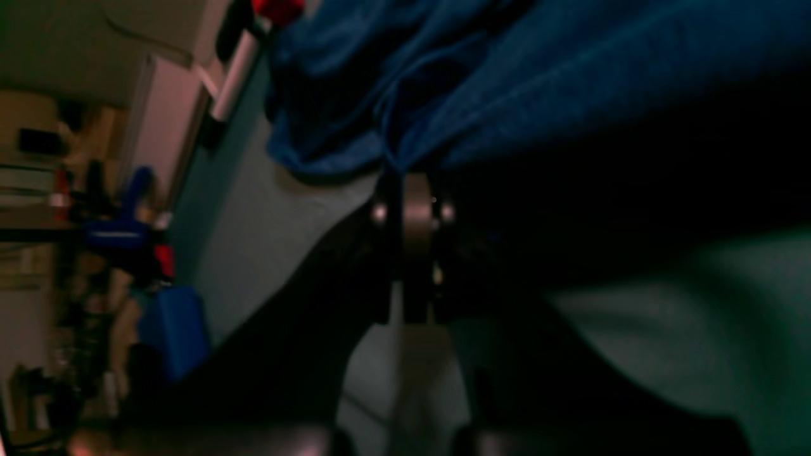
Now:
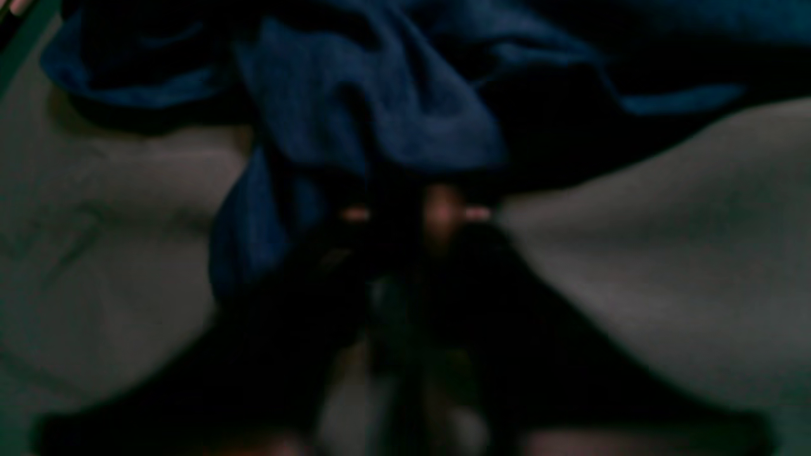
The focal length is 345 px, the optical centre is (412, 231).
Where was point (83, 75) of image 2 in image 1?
[295, 160]
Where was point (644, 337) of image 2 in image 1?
[755, 261]
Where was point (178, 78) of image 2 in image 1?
[350, 145]
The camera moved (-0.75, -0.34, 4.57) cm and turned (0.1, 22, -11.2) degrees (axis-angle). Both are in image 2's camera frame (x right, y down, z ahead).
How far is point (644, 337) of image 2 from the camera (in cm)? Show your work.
Same point in image 1: (755, 261)
Lens distortion: small
Without the rotation = (755, 261) rotated by (-0.1, -22, 11.2) degrees = (549, 295)
Disparity in x = 549 - 644 = -95 px
Pixels from centre = 549 - 412 = 137 px
Depth = (focal length × move right - pixels from centre × move ahead) / disparity = (345 × (-0.75) - 137 × 4.57) / (-95) = (-258.75 - 626.09) / (-95) = -884.84 / (-95) = 9.3 cm
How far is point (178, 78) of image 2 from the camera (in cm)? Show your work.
Same point in image 1: (350, 145)
Lens distortion: small
Without the rotation = (350, 145) rotated by (-0.1, -22, 11.2) degrees = (218, 107)
Disparity in x = 218 - 178 = 40 px
Pixels from centre = 218 - 412 = -194 px
Depth = (focal length × move right - pixels from centre × move ahead) / disparity = (345 × (-0.75) - (-194) × 4.57) / 40 = (-258.75 - (-886.58)) / 40 = 627.83 / 40 = 15.7 cm
